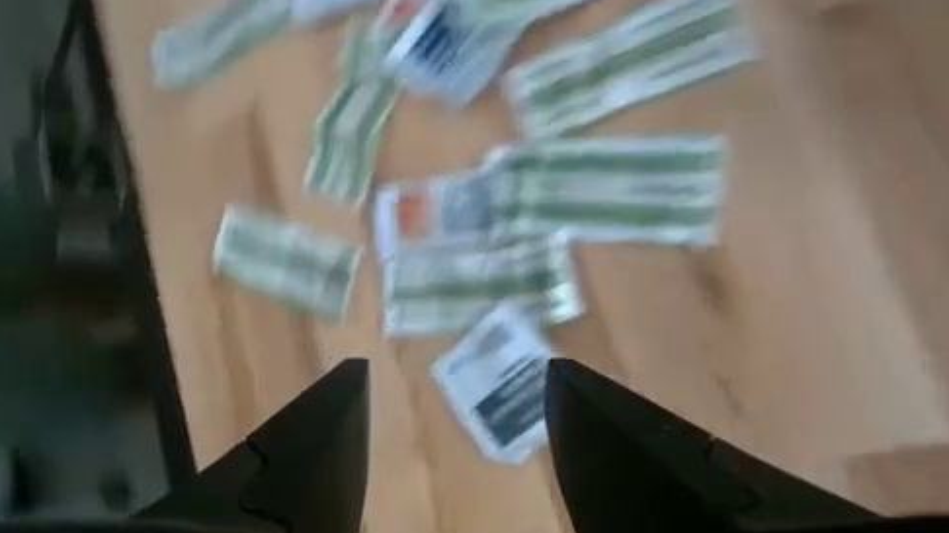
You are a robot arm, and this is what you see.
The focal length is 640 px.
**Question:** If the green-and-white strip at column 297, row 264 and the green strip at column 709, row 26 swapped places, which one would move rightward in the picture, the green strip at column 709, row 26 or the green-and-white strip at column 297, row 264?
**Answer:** The green-and-white strip

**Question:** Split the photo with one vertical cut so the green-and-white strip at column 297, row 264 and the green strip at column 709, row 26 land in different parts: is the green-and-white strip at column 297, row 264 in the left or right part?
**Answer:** Left

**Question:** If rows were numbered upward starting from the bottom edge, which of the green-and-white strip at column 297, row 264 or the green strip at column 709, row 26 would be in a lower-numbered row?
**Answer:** The green-and-white strip

